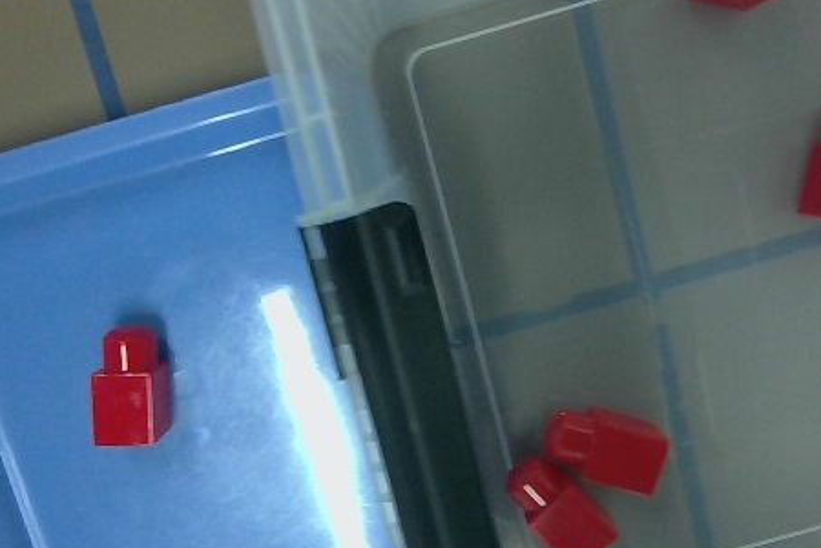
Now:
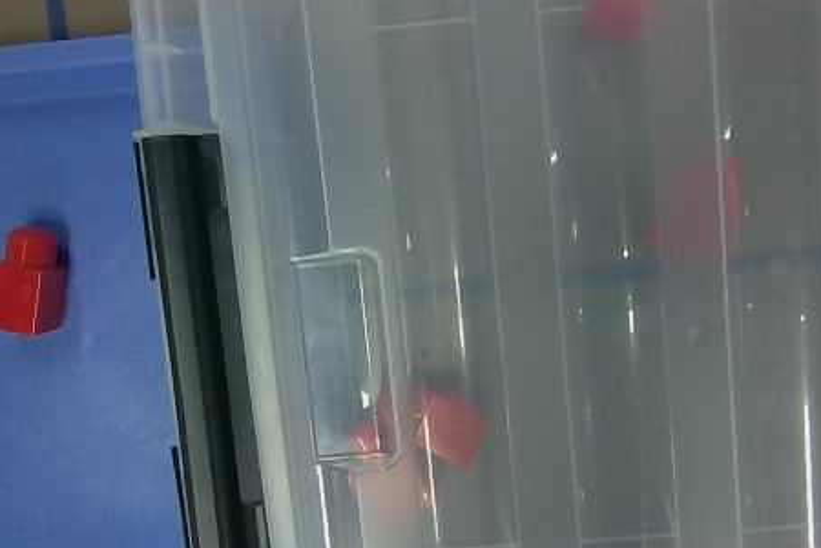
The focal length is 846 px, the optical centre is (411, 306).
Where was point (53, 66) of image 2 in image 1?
[122, 146]
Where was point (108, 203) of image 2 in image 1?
[200, 283]
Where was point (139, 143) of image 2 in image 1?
[310, 229]
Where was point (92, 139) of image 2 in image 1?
[171, 217]
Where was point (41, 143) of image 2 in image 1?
[114, 231]
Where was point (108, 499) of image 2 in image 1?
out of view
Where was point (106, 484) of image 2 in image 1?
out of view
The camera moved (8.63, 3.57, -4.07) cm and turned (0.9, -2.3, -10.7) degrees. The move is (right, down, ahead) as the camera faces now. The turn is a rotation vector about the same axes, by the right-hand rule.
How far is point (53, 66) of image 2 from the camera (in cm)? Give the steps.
In image 1: (122, 146)
Lens distortion: small
Without the rotation = (122, 146) rotated by (-0.9, 2.3, 10.7) degrees = (193, 115)
Shift in x = 193 − 53 = 140 px
Pixels from centre = 193 − 411 = -218 px
Depth = (focal length × move right − pixels from centre × move ahead) ÷ shift = (846 × 8.63 − (-218) × (-4.07)) ÷ 140 = (7300.98 − 887.26) ÷ 140 = 6413.72 ÷ 140 = 45.8 cm
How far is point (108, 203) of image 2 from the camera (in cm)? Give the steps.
In image 1: (200, 283)
Lens distortion: small
Without the rotation = (200, 283) rotated by (-0.9, 2.3, 10.7) degrees = (242, 261)
Shift in x = 242 − 108 = 134 px
Pixels from centre = 242 − 411 = -169 px
Depth = (focal length × move right − pixels from centre × move ahead) ÷ shift = (846 × 8.63 − (-169) × (-4.07)) ÷ 134 = (7300.98 − 687.83) ÷ 134 = 6613.15 ÷ 134 = 49.4 cm
